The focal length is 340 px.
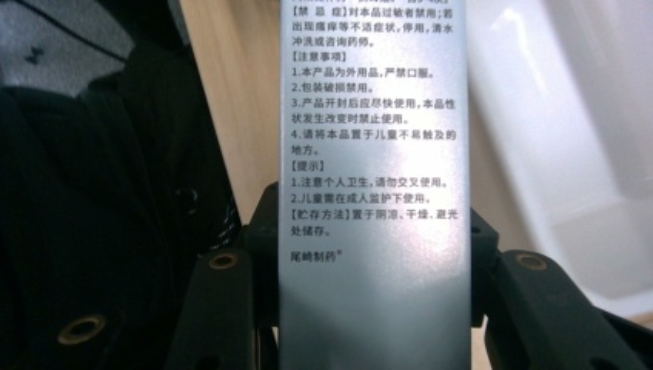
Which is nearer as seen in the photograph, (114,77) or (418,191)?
(418,191)

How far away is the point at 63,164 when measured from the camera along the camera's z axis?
0.28 metres

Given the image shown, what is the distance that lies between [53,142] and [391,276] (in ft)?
1.09

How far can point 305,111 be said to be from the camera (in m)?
0.07

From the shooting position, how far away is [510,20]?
27.1cm

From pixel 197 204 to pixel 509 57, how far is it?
0.30 m

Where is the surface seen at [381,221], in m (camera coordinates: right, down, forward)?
(0.011, 0.007, 0.066)

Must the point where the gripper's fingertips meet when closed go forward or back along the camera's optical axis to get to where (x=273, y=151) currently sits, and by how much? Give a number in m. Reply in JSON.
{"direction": "forward", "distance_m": 0.157}

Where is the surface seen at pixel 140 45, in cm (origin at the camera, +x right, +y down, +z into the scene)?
(-17.9, -13.5, 32.2)

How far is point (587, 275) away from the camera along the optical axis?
25.2cm

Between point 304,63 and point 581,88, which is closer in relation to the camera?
point 304,63

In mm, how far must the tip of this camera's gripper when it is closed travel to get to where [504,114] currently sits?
212

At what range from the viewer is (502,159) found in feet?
0.86

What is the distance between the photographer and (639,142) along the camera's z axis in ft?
0.85

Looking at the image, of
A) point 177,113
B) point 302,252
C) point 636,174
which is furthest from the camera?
point 177,113

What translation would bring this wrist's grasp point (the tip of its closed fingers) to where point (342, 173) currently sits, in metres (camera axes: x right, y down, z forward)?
(-0.006, -0.009, -0.046)

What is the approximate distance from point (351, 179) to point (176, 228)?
0.878ft

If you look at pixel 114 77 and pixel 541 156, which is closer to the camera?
pixel 541 156

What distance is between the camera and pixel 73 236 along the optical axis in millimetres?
271

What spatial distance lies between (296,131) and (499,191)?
24.0 cm

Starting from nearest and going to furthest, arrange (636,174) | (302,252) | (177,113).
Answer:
(302,252) < (636,174) < (177,113)

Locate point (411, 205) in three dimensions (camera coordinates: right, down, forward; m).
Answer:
(0.017, 0.004, 0.067)

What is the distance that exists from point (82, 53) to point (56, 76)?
0.357 ft

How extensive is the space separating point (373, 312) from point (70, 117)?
34.0 centimetres

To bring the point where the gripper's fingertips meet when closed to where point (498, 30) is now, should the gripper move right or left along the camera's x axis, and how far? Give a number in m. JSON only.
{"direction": "right", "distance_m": 0.131}

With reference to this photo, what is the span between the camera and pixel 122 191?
283mm

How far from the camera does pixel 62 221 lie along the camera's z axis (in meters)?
0.27
